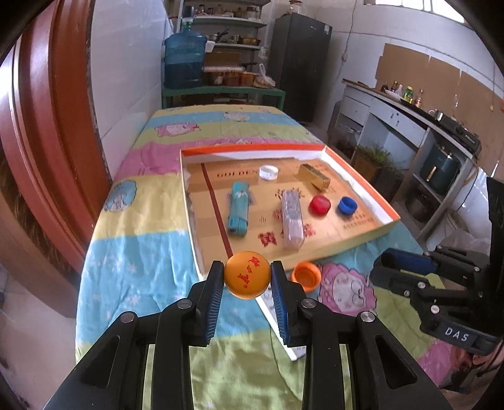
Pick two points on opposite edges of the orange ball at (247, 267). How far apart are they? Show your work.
Actual size ≈ 3.0 cm
Endpoints: (247, 250), (247, 299)
Size in pixels = 299 - 250 = 49 px
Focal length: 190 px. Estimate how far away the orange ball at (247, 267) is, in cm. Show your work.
Depth = focal length · actual size / size in pixels = 190 · 3.0 / 49 = 11.6 cm
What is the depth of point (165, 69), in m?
0.843
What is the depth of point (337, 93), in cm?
183.5
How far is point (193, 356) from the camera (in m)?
0.125
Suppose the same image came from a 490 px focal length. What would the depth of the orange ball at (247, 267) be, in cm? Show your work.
Depth = focal length · actual size / size in pixels = 490 · 3.0 / 49 = 30.0 cm
